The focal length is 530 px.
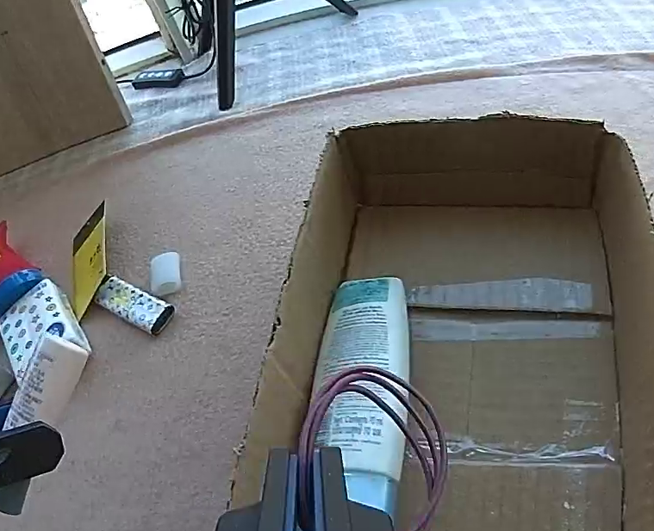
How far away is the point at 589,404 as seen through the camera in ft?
0.762

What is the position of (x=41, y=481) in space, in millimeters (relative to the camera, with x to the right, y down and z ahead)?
(-180, 132, 280)

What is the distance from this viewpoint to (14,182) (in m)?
0.524

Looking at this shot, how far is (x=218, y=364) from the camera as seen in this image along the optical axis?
0.304 meters

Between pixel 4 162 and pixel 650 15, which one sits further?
pixel 4 162

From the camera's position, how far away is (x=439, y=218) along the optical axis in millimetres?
327

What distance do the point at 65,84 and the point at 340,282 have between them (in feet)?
1.244

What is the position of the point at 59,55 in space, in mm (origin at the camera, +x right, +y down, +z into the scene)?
(-262, -218, 456)

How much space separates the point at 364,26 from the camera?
1.737ft

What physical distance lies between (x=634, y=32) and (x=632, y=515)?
0.467 meters

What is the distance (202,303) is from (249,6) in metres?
0.423

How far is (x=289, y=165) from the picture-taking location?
0.400 meters

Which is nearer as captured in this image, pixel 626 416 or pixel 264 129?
pixel 626 416

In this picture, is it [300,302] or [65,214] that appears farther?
[65,214]

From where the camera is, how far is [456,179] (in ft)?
1.038

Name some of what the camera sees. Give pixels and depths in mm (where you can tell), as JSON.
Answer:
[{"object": "blue cap", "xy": [371, 491]}, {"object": "open brown cardboard box", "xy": [482, 332], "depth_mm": 272}]

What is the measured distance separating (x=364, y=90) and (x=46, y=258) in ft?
1.010

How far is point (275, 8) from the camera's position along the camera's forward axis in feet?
1.883
